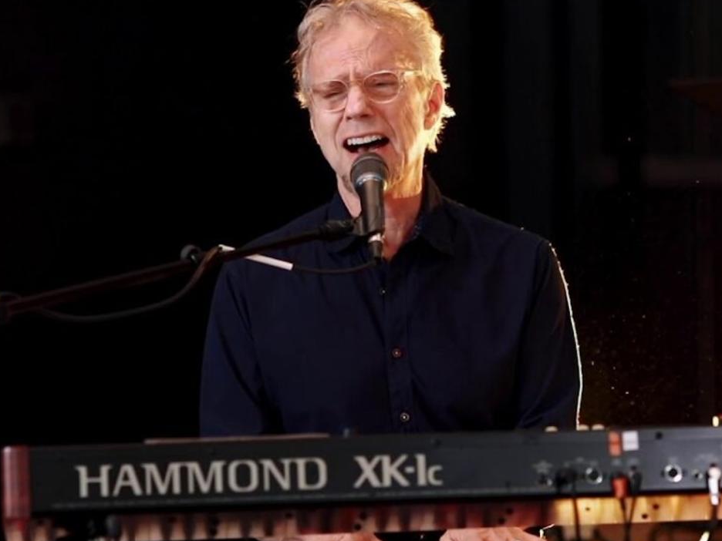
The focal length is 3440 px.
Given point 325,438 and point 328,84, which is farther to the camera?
point 328,84

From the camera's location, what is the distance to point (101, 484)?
5386mm

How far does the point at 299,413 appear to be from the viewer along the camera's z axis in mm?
7589

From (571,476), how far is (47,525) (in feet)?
2.74

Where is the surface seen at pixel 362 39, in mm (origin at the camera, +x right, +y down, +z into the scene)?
(4, -515, 7685)

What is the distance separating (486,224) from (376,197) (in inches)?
89.1

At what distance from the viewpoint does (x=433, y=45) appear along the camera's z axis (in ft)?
26.2

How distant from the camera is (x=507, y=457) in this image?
17.8 feet

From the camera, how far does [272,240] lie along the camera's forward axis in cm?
571

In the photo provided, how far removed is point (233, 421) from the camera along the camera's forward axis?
759 cm

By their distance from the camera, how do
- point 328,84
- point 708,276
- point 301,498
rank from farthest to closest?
point 708,276
point 328,84
point 301,498

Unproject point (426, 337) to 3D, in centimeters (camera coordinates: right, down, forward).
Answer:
(15, 15, 766)

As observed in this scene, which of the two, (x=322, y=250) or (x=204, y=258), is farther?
(x=322, y=250)

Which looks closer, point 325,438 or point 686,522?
point 325,438

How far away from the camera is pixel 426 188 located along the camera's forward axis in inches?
315

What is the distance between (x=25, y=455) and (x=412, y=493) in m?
0.61

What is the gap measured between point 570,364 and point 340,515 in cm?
225

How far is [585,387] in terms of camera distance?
9.85 meters

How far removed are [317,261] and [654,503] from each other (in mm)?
2615

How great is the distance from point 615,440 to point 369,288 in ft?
7.79

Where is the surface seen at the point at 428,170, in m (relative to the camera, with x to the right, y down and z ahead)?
(0.19, -0.28, 9.50)

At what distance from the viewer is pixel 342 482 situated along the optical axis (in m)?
5.41

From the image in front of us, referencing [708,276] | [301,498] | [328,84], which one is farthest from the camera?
[708,276]
